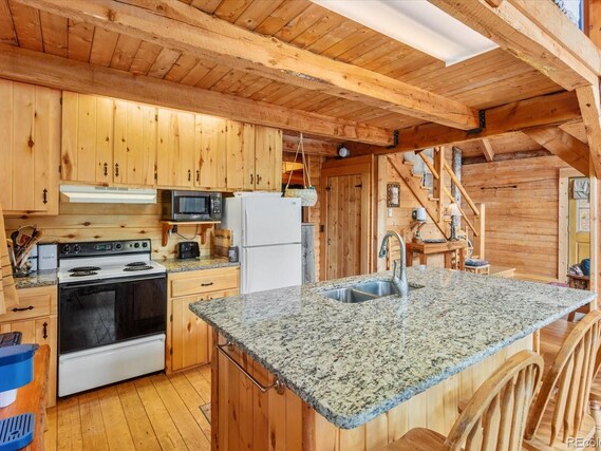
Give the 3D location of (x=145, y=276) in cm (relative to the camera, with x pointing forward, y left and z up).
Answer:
(273, 126, -41)

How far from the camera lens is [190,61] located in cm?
233

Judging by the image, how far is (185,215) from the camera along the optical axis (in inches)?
123

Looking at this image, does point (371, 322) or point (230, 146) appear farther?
point (230, 146)

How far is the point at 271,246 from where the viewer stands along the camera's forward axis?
10.9 feet

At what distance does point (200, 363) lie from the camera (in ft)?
9.92

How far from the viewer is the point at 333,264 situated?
539 centimetres

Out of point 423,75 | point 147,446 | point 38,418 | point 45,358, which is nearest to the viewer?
point 38,418

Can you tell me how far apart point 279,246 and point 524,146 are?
5876 mm

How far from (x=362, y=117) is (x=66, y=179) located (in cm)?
282

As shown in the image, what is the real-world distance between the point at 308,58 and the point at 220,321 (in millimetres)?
1660

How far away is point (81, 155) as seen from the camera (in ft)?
8.41

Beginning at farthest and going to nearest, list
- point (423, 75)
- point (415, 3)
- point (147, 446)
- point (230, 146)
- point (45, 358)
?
point (230, 146)
point (423, 75)
point (147, 446)
point (415, 3)
point (45, 358)

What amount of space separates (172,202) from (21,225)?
1.16 m

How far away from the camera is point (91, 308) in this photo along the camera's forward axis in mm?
2502

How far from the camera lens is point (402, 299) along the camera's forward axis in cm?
183

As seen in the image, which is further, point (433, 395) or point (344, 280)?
point (344, 280)

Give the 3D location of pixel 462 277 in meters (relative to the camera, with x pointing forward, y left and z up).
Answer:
(2.45, -1.16, -0.37)

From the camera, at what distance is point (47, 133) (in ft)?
7.95

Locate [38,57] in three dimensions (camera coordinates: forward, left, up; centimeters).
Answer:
(220, 172, 110)

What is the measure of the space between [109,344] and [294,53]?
251 centimetres

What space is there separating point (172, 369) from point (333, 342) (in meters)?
2.19

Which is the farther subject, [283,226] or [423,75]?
[283,226]
